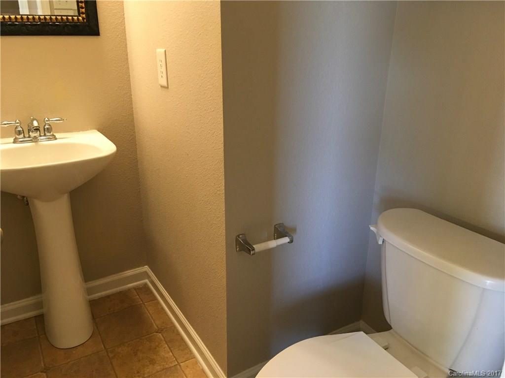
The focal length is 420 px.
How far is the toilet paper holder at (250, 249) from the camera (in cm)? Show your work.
Edge pixels: (235, 247), (295, 231)
True span ≈ 19.3 cm
Apparent span = √((295 − 235)² + (247 − 231)²) = 62 px
Distance from the camera = focal length × true span / apparent span = 420 × 19.3 / 62 = 130.7 cm
